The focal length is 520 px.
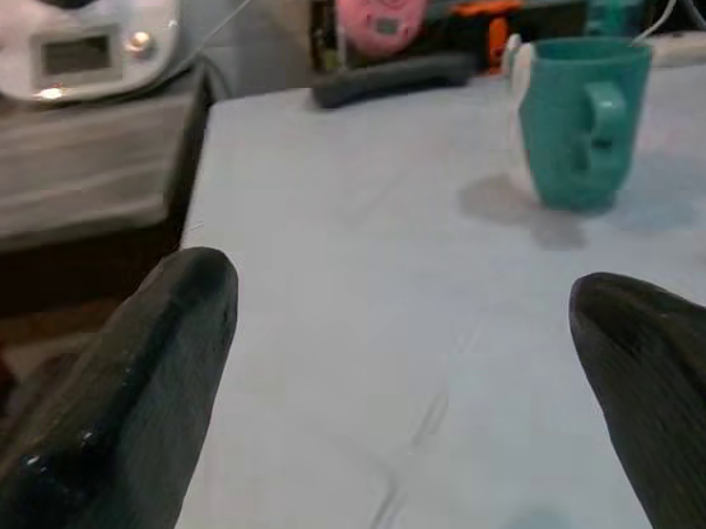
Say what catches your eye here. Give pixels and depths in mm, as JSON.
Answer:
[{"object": "mug", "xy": [580, 117], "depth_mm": 262}]

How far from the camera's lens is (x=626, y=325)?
0.080 metres

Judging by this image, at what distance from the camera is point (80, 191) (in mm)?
425

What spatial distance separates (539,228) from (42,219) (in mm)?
349

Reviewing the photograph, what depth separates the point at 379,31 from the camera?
596mm

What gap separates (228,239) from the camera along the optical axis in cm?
33.2

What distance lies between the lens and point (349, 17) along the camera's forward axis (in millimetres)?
584

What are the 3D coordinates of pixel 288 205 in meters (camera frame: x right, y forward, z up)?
(-0.045, 0.365, 0.041)

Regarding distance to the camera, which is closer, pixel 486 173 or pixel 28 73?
pixel 486 173

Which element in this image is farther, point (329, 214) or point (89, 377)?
point (329, 214)

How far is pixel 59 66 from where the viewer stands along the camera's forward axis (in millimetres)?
663

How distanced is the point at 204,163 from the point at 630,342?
1.424 feet

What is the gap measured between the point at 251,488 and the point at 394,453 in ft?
0.161

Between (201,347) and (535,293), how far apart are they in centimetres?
20.0

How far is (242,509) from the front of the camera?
0.556 ft

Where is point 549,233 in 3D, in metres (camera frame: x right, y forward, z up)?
(0.112, 0.292, 0.017)

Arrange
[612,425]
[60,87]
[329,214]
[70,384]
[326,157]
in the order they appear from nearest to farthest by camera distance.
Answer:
[70,384], [612,425], [329,214], [326,157], [60,87]

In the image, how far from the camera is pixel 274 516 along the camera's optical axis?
166 millimetres
